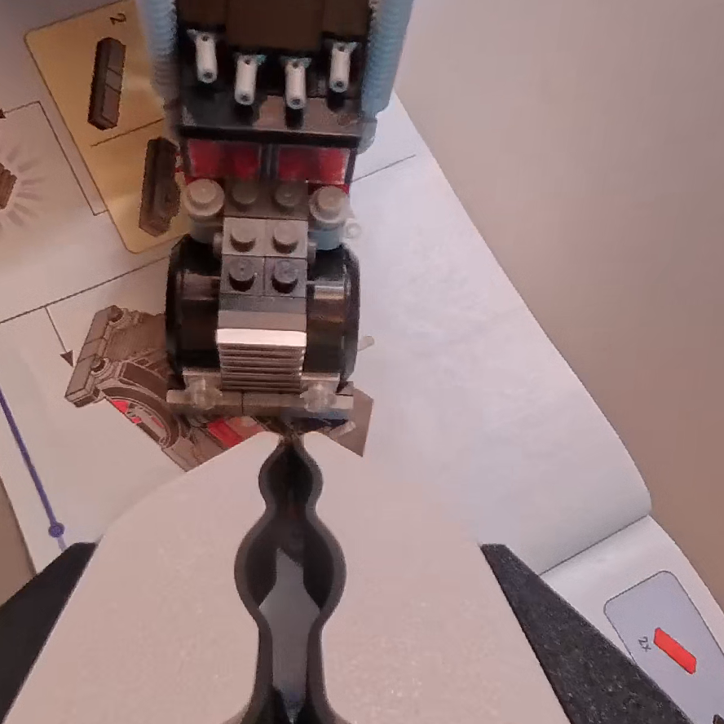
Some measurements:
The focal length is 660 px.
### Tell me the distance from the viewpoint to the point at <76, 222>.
6.3 inches

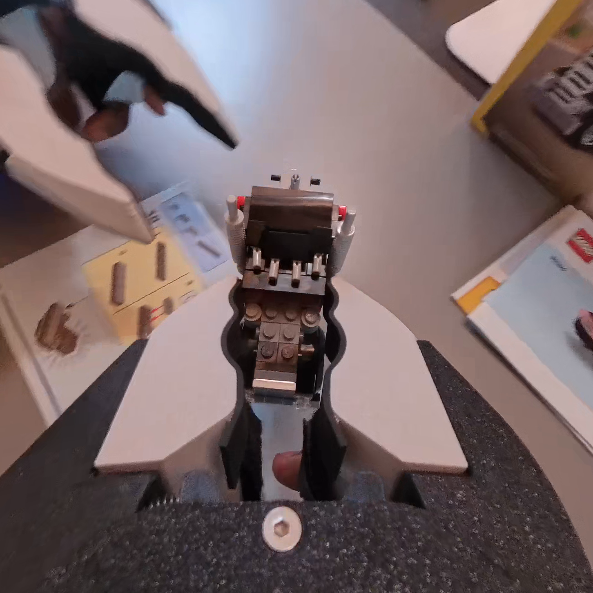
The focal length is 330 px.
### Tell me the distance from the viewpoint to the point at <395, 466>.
2.5 inches

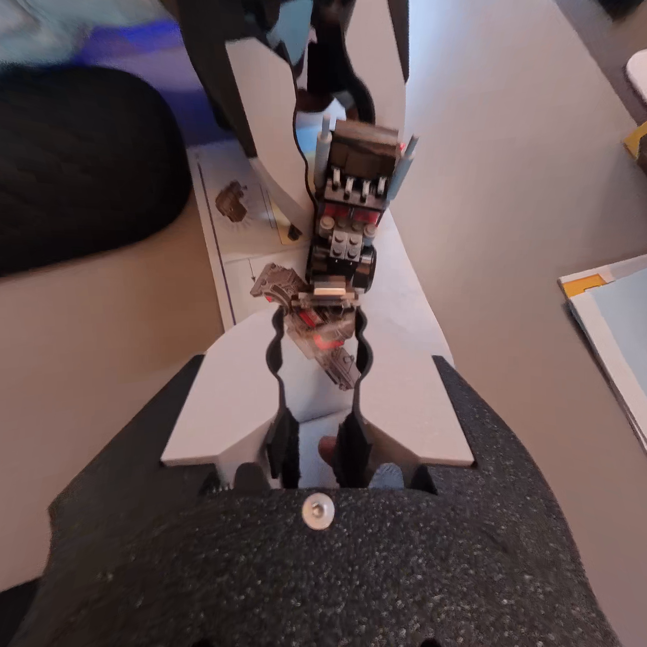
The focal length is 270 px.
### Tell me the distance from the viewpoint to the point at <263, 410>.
2.9 inches

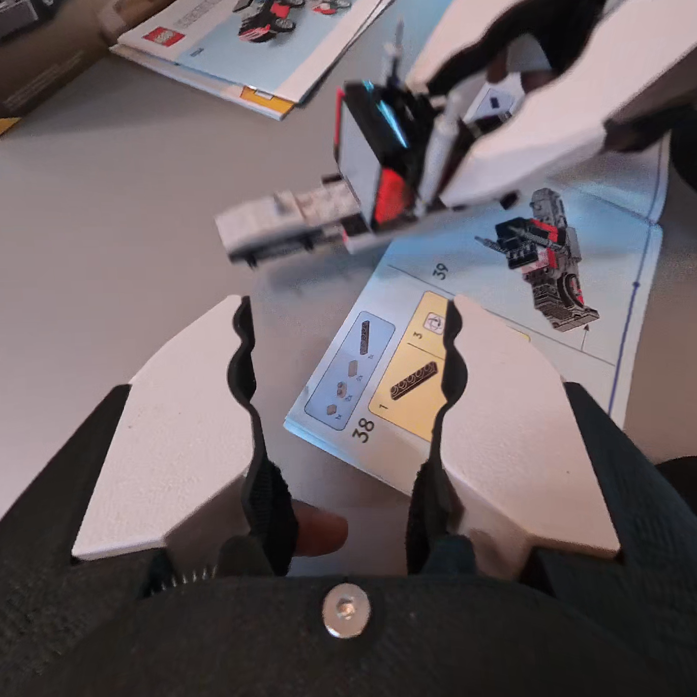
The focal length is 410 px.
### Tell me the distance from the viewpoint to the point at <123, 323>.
7.0 inches

